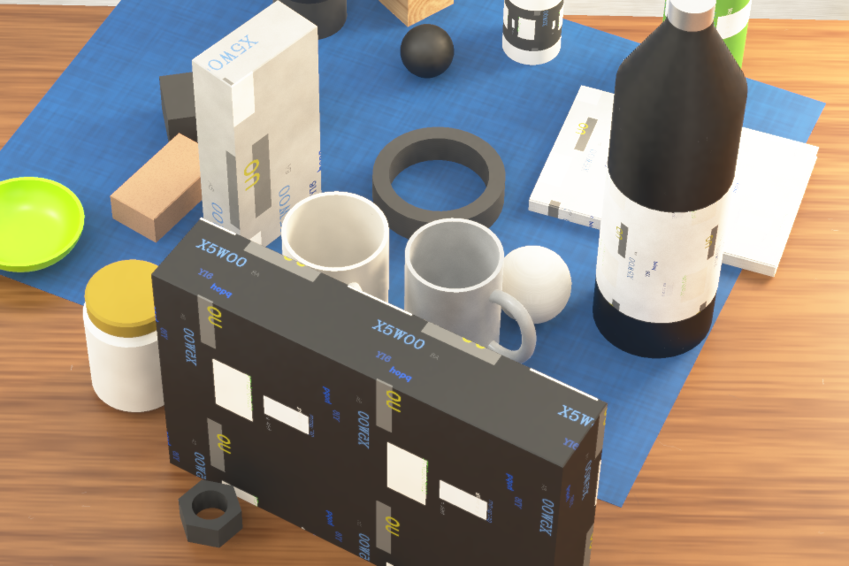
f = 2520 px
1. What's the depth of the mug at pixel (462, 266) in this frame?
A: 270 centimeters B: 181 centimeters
B
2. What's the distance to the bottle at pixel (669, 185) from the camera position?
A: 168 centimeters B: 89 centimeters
A
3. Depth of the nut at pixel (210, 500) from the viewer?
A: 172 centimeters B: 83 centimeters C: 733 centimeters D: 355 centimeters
A
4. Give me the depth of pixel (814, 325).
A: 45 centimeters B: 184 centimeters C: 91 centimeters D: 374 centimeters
B
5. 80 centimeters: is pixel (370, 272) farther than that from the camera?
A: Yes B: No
A
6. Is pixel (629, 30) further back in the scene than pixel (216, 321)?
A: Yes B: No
A
